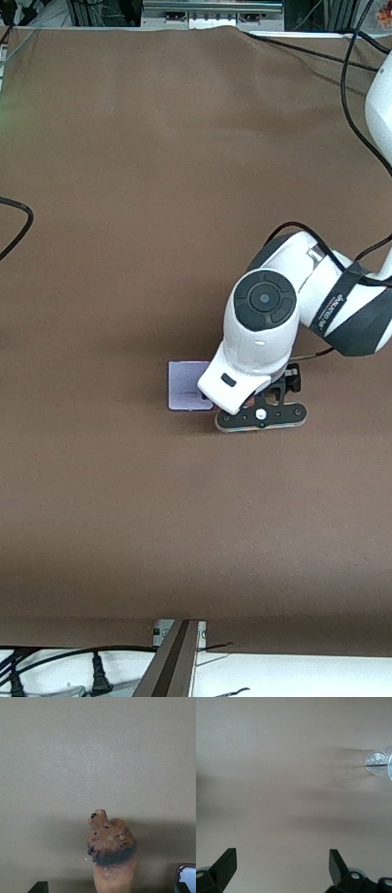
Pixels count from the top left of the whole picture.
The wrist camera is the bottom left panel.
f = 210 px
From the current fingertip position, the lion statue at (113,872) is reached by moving 0.2cm to the right, 1.9cm up and 1.8cm back.
